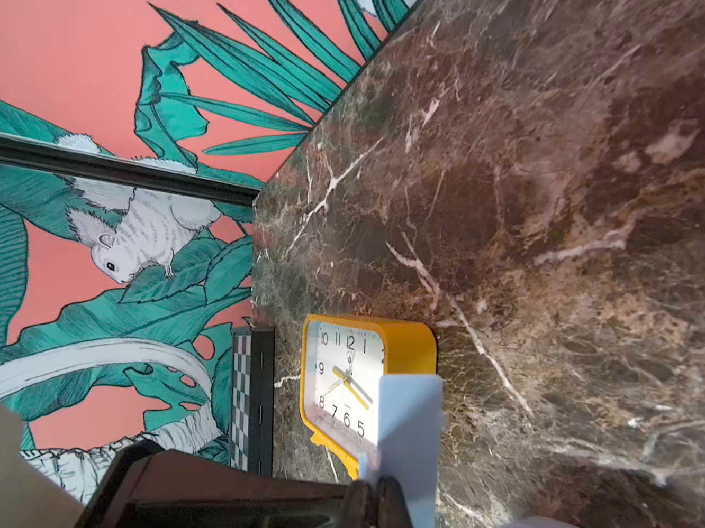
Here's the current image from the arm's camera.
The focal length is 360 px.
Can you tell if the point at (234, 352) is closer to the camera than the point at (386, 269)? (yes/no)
no
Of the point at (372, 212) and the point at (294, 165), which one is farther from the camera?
the point at (294, 165)
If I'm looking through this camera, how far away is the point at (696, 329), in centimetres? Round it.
around 12 cm
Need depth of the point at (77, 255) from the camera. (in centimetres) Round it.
around 62 cm
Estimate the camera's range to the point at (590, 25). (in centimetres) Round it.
around 17 cm
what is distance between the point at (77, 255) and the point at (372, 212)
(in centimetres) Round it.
around 56 cm
